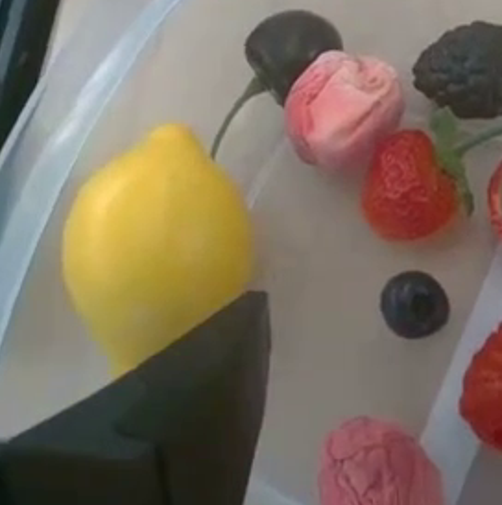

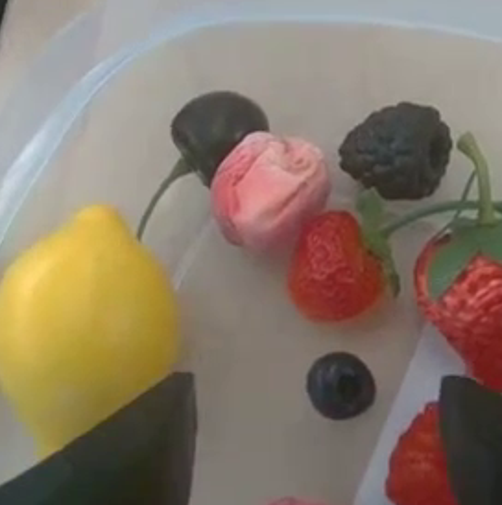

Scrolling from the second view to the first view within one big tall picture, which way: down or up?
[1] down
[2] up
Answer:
[1]
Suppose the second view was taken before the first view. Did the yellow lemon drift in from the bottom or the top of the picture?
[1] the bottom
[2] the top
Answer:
[1]
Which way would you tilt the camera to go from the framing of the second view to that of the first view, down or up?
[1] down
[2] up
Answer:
[1]
